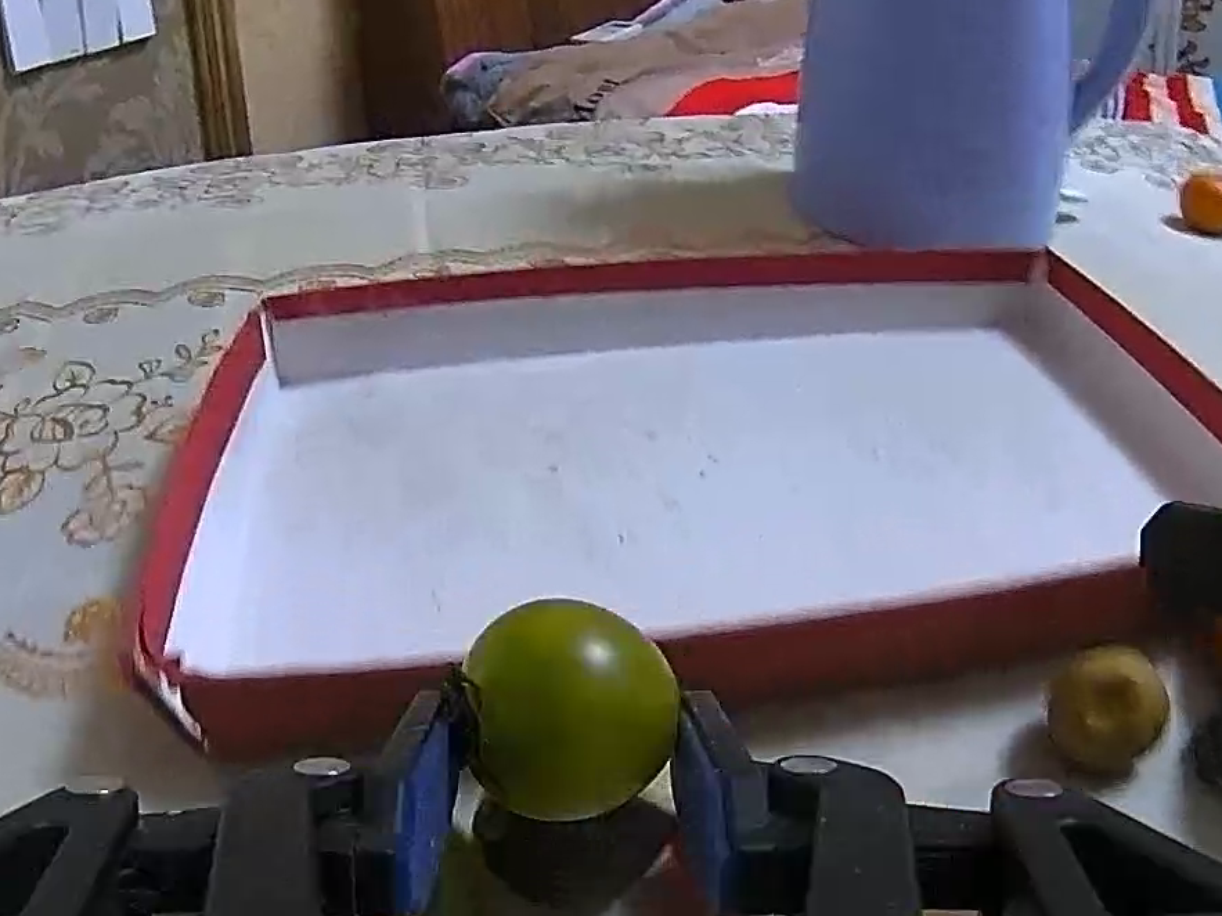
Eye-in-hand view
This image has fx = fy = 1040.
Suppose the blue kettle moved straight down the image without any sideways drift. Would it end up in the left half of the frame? No
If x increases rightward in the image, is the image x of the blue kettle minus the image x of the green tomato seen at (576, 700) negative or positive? Positive
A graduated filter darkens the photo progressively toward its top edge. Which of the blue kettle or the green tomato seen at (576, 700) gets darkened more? The blue kettle
